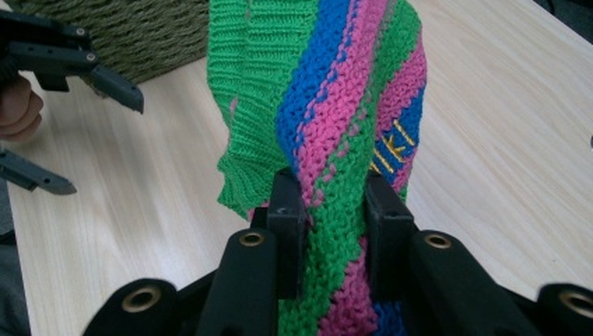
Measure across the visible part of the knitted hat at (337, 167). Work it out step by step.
Real span ≈ 8.6 cm
Endpoints: (218, 167), (410, 167)
Span in pixels = 410 − 218 = 192 px
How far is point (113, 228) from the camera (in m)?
0.272
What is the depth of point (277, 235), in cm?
7.3
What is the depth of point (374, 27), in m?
0.093
